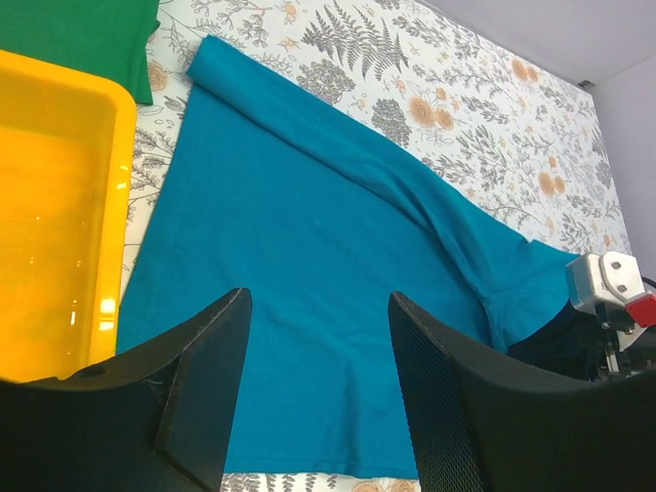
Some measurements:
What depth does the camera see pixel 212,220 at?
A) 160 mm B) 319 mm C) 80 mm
B
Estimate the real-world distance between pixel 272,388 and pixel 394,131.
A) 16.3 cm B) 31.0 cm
B
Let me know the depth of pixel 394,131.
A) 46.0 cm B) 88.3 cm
A
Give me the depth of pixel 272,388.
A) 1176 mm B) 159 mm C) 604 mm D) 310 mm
D
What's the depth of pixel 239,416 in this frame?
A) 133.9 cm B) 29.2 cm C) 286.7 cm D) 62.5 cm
B
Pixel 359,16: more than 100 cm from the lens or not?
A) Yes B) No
B
